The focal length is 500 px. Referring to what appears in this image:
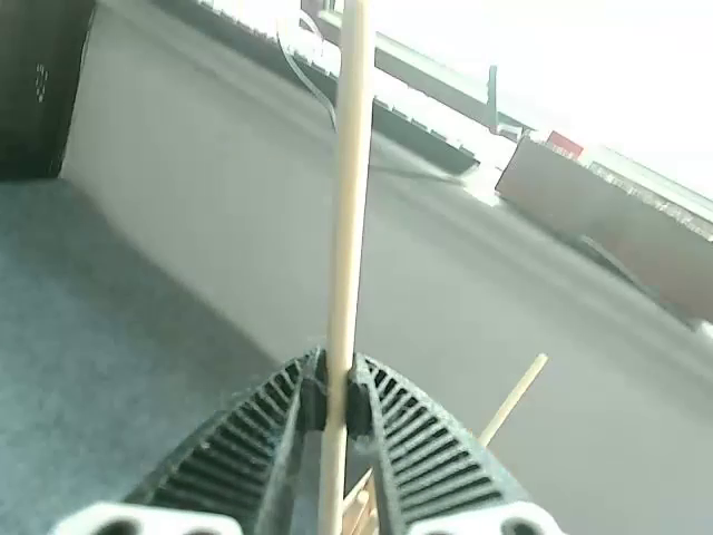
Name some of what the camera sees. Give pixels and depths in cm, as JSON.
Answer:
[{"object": "wooden chopstick", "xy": [352, 166], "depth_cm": 10.2}]

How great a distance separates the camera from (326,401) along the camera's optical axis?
0.119m

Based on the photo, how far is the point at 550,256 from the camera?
375mm

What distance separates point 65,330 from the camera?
1.561 feet

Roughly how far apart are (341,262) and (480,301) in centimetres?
34.3

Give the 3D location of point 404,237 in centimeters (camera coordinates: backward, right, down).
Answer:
(-45.6, 3.2, -2.7)

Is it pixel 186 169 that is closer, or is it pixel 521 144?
pixel 521 144

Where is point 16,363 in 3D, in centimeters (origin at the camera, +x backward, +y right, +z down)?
(-41.9, -29.5, 8.0)

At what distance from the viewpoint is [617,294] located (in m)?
0.358

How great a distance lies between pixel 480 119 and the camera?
29.47 inches

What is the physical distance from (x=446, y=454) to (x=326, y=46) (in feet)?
2.836

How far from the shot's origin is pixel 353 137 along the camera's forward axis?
100mm

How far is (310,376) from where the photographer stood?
114mm

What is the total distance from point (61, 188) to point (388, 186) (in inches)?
20.20

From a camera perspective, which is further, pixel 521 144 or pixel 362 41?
pixel 521 144

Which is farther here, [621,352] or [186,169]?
[186,169]

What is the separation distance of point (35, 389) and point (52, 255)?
0.696ft

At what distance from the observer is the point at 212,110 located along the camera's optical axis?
54.2 cm
